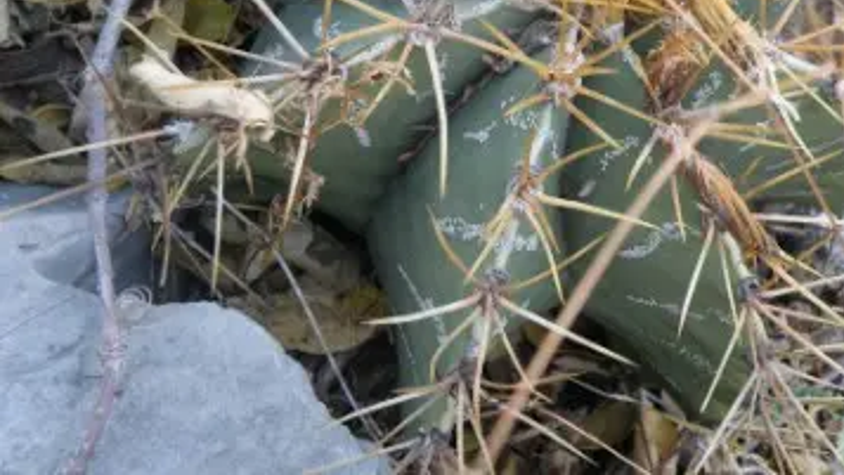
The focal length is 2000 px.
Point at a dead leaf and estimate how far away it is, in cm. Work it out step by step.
Position in the image: (327, 315)
Endpoints: (232, 306), (381, 315)
Size in the image = sqrt((381 - 232)**2 + (315 - 306)**2) = 149 px
Real size ~ 3.3 cm
Distance = focal length * real size / size in the image = 2000 * 3.3 / 149 = 44.3 cm
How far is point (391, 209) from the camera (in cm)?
41.5
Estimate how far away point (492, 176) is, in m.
0.384
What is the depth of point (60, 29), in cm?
44.5
